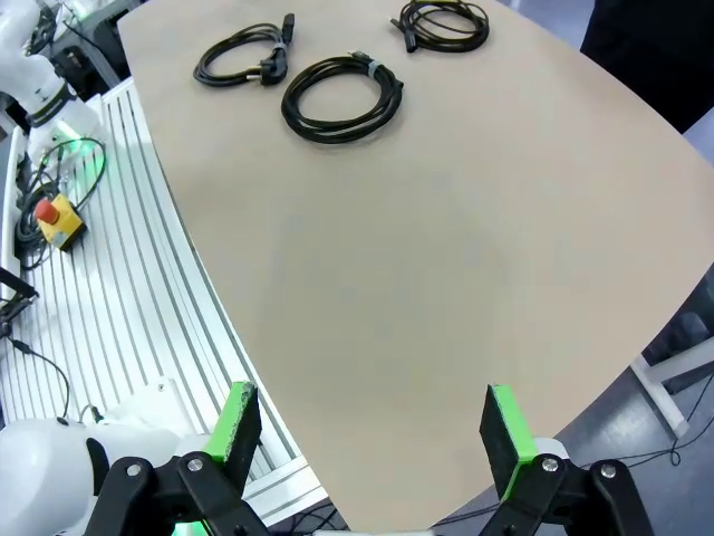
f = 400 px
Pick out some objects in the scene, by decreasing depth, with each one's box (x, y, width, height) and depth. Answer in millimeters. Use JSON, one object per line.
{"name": "coiled black cable", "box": [15, 137, 91, 133], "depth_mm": 641}
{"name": "red emergency stop button", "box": [35, 198, 25, 26], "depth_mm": 561}
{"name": "coiled black cable", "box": [390, 0, 100, 54], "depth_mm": 527}
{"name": "coiled black cable", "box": [193, 13, 102, 74], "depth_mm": 491}
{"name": "coiled black cable", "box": [281, 51, 123, 93], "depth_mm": 442}

